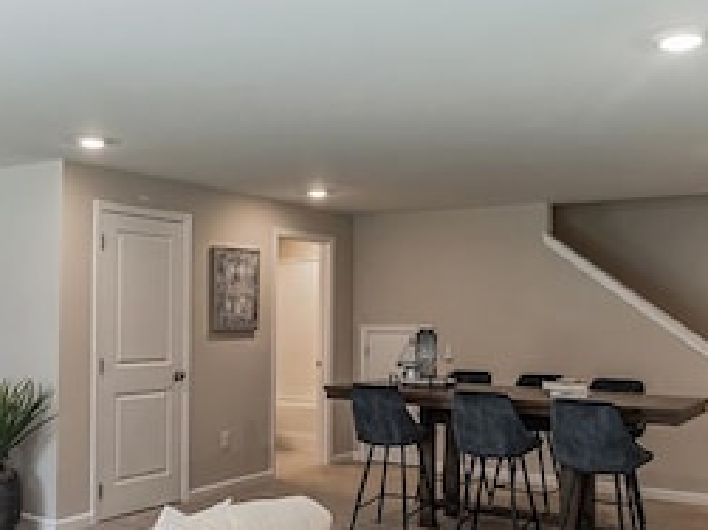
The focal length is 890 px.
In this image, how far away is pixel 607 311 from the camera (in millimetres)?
7006

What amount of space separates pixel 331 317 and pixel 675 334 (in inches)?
106

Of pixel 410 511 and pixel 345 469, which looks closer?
pixel 410 511

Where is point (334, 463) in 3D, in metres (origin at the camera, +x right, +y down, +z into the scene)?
(-0.19, 1.71, 7.53)

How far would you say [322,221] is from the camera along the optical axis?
7611mm

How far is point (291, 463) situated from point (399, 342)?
1.40 metres

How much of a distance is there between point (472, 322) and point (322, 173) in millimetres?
2450

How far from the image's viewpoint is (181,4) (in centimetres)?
257

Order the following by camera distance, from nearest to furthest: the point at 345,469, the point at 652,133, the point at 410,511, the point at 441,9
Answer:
the point at 441,9 → the point at 652,133 → the point at 410,511 → the point at 345,469

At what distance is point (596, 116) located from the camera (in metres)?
4.19

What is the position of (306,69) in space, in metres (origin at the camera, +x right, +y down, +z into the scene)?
(-0.19, -0.71, 3.30)

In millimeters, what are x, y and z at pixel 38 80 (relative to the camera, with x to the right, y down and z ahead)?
(-1219, -708, 3319)

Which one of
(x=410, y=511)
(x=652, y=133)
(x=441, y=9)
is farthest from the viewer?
(x=410, y=511)

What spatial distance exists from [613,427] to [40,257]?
3.32 m

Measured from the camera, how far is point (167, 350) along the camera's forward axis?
585cm

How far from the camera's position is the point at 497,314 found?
7405mm

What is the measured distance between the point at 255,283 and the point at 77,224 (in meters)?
1.80

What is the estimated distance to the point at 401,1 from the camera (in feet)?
8.63

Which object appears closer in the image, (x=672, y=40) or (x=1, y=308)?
(x=672, y=40)

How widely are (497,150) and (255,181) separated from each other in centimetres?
172

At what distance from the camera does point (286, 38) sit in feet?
9.59

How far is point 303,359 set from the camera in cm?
941
